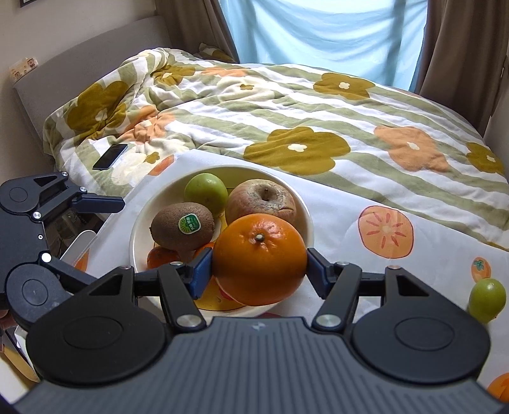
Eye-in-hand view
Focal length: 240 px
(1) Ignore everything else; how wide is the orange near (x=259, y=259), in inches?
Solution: About 2.0 in, judging by the image.
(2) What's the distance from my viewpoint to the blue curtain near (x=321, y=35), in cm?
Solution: I'd say 115.4 cm.
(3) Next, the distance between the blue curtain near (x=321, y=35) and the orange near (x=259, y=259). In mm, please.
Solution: Straight line: 1497 mm.
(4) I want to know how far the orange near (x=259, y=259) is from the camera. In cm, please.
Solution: The camera is 11.5 cm from the orange near (x=259, y=259).
